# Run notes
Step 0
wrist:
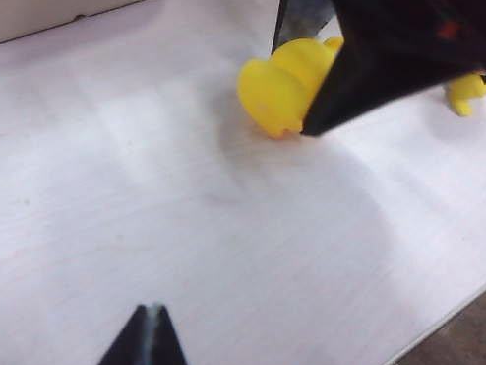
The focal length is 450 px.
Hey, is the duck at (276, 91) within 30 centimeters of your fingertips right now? Yes.
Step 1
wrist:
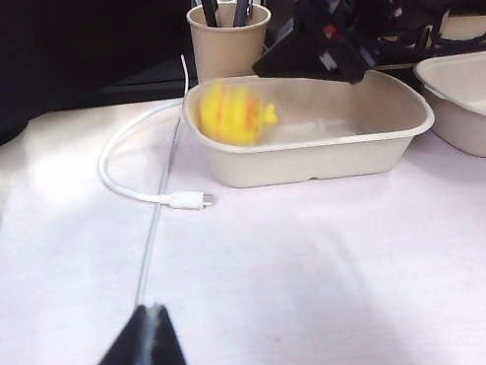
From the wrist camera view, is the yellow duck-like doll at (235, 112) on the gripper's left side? No.
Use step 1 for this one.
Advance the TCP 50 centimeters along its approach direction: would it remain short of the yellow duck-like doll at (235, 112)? No.
